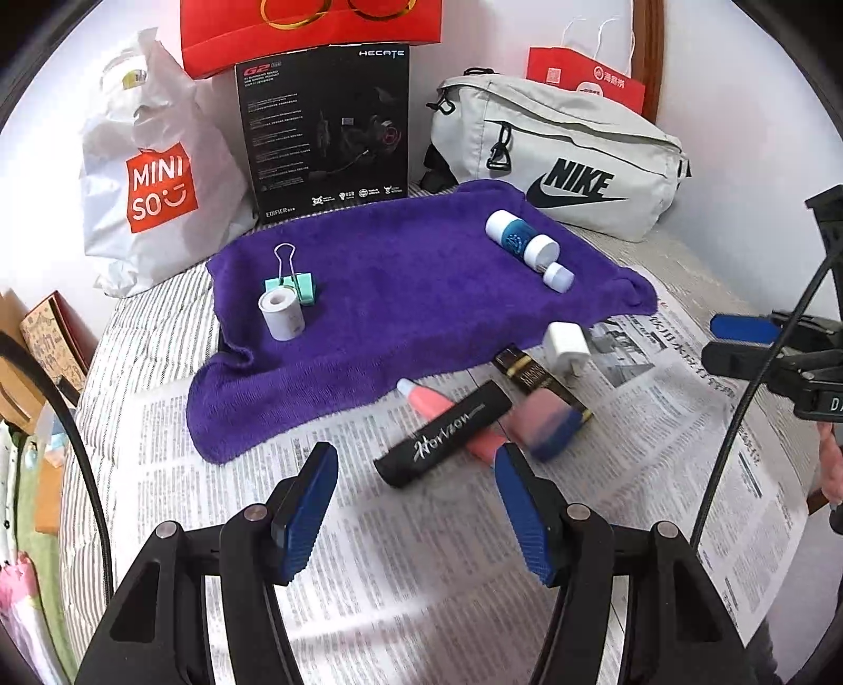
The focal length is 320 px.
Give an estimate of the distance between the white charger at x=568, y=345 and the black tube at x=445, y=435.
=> ~4.1 inches.
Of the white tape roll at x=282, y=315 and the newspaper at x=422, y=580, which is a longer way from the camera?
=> The white tape roll.
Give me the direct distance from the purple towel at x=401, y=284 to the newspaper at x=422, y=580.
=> ~8.8 inches.
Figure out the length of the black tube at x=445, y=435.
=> ~3.1 inches.
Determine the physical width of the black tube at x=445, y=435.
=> ~0.8 inches.
